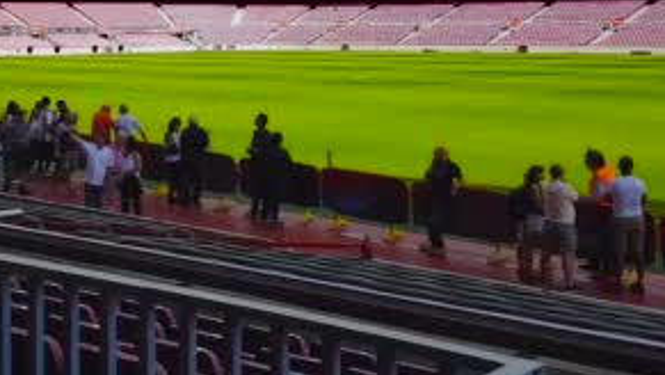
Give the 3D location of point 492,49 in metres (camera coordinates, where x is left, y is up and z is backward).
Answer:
(-8.43, 7.35, -58.76)

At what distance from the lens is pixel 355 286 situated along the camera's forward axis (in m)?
6.31

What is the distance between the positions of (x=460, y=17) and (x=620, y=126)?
3761cm

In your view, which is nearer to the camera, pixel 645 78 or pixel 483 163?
pixel 483 163

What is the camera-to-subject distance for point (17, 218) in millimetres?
8231

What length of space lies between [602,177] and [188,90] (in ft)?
80.5

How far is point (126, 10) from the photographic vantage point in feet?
234

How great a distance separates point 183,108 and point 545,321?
27.1 metres

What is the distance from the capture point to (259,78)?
139 ft

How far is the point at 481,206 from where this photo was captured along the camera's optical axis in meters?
15.5

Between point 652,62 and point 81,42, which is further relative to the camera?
point 81,42

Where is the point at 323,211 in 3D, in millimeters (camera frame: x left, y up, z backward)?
(165, -400, -18684)

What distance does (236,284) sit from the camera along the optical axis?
6.38 metres

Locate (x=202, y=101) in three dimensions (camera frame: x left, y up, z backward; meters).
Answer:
(4.08, 2.68, -34.07)

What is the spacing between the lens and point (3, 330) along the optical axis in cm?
484

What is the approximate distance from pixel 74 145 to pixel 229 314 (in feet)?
55.7

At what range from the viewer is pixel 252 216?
689 inches

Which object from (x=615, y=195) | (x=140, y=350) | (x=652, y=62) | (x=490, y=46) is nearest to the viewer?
(x=140, y=350)

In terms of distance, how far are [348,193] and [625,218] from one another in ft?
16.3

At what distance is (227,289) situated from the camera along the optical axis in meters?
6.49

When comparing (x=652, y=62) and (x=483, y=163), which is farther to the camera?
(x=652, y=62)

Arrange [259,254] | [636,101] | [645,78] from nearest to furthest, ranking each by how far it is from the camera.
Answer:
[259,254] < [636,101] < [645,78]

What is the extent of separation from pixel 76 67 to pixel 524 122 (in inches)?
998
